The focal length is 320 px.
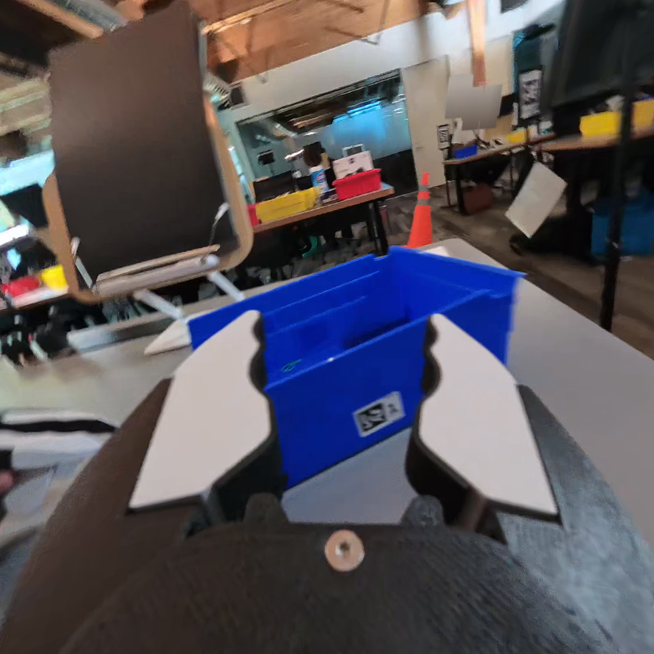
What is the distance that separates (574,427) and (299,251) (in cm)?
253.4

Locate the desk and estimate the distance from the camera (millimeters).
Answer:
(582, 362), 277 millimeters

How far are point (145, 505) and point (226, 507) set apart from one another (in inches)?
0.59

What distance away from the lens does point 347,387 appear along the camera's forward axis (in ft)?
0.750

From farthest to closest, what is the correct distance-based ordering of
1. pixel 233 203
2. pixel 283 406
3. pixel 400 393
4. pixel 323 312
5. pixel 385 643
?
pixel 233 203 > pixel 323 312 > pixel 400 393 > pixel 283 406 > pixel 385 643

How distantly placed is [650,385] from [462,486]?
0.947 feet

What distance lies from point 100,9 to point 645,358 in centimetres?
459.9

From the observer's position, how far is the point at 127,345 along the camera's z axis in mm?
703

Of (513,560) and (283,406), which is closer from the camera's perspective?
(513,560)

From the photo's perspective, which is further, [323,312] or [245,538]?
[323,312]

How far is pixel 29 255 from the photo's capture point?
2631 mm

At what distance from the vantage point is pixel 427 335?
124 millimetres

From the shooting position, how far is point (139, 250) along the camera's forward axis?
541 mm

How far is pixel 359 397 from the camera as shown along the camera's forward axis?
237mm

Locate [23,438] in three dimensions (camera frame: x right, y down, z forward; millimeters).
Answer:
(-231, 85, 258)

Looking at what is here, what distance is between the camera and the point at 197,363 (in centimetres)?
9.9

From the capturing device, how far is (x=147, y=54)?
1.857ft

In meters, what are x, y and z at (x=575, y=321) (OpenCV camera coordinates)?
(0.276, -0.006, 0.334)
